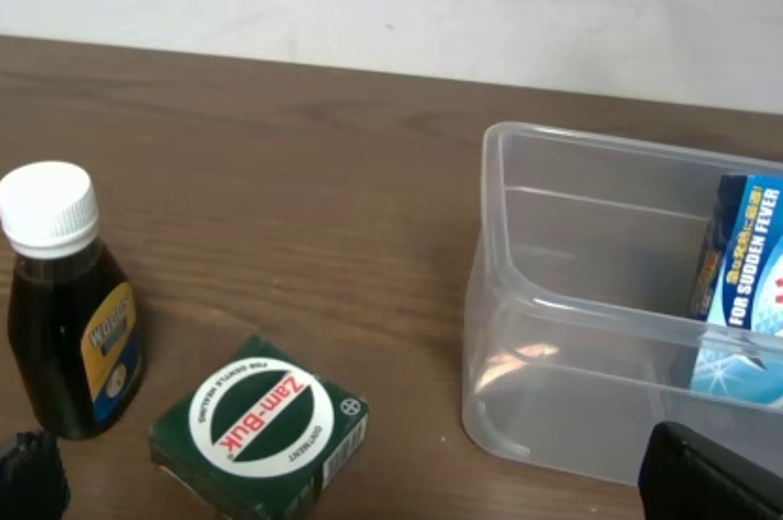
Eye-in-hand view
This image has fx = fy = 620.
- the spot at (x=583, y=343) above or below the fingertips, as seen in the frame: Above
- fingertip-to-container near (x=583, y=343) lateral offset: Right by 8.1 cm
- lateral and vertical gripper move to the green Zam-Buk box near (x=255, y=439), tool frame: Left by 3.1 cm and down by 9.5 cm
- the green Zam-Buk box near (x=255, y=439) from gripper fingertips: 14.4 cm
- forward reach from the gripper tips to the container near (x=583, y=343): 9.6 cm
